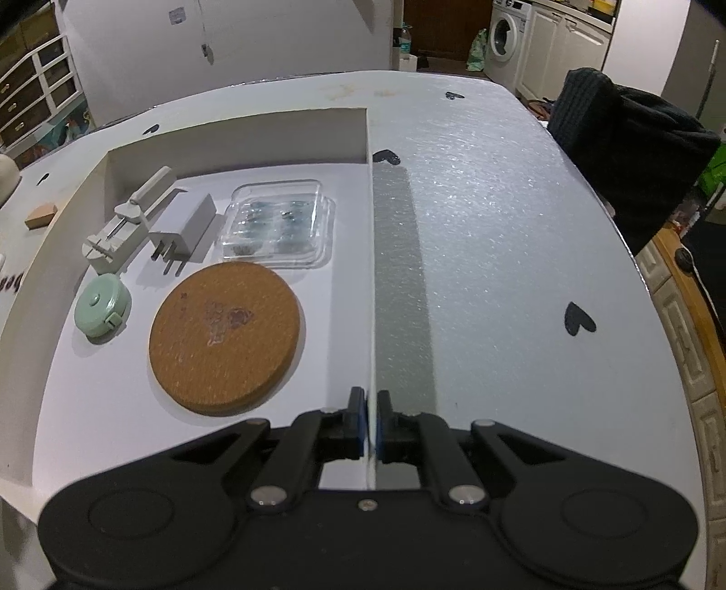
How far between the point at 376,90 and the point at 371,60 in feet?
2.283

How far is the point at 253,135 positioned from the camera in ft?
0.830

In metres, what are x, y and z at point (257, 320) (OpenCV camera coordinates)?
(-0.064, 0.003, 0.183)

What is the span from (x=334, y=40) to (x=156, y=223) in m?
0.949

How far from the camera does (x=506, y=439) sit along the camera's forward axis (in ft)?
0.248

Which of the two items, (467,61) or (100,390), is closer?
(100,390)

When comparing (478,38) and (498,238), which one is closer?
(498,238)

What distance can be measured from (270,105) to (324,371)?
13.92 inches

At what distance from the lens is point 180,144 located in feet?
0.816

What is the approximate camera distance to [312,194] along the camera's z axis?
0.249 metres

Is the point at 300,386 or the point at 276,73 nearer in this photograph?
the point at 300,386

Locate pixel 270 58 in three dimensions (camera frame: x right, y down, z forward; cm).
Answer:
(-31.6, -79.9, 79.6)

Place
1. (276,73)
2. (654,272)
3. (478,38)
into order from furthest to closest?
(478,38) > (654,272) > (276,73)

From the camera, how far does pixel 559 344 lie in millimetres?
187

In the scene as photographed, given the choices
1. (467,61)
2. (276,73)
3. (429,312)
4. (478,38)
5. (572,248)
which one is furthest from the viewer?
(467,61)

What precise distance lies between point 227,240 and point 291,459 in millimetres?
198

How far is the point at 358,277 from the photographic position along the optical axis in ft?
0.690

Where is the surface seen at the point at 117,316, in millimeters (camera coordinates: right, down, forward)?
(-175, 1, 185)

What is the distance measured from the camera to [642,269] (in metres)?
1.084

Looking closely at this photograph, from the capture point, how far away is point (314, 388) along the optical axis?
0.567 feet

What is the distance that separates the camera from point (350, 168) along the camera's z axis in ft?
0.883

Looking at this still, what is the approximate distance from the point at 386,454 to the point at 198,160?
1.001 ft

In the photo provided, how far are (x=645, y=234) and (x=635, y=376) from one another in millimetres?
528
